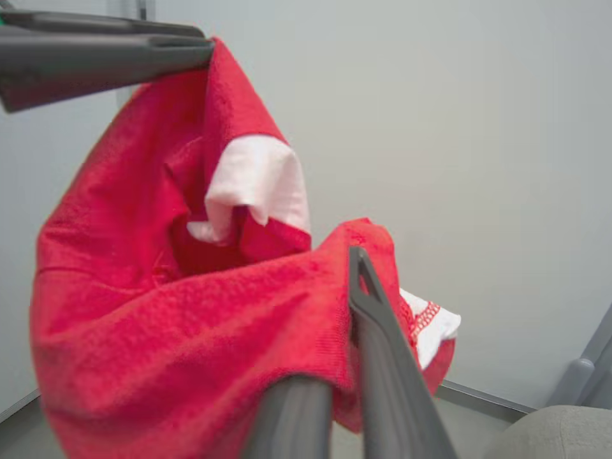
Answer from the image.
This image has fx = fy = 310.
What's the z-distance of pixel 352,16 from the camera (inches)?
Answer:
Somewhere near 20 in.
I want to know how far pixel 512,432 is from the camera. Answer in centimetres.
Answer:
It's about 36 cm away.
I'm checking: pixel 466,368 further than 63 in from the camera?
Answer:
No
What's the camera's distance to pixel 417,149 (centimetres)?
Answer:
I'd say 54 cm.
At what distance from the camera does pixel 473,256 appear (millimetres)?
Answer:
About 559 mm from the camera.
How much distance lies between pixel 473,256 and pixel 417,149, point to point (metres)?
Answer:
My estimate is 0.23 m.
